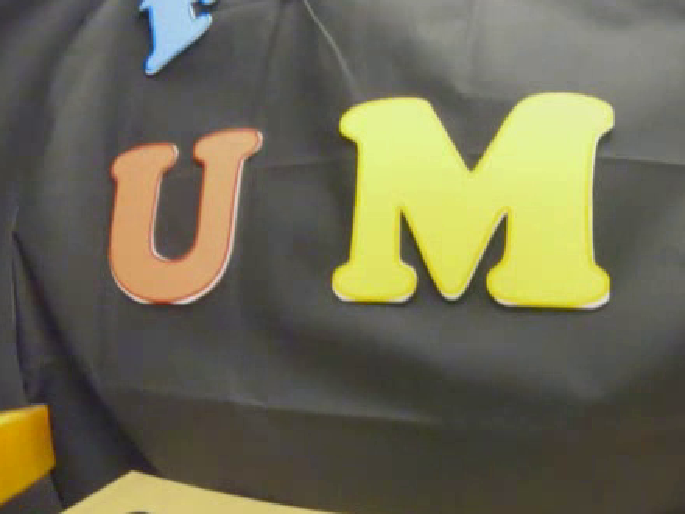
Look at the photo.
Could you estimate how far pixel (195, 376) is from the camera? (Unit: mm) 728 millimeters
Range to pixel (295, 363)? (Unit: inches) 26.6 inches
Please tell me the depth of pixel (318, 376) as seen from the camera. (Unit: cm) 66.0 centimeters
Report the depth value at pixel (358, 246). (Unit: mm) 667 millimeters
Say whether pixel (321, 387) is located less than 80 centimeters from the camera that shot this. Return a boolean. true
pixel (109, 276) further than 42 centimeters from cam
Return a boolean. true
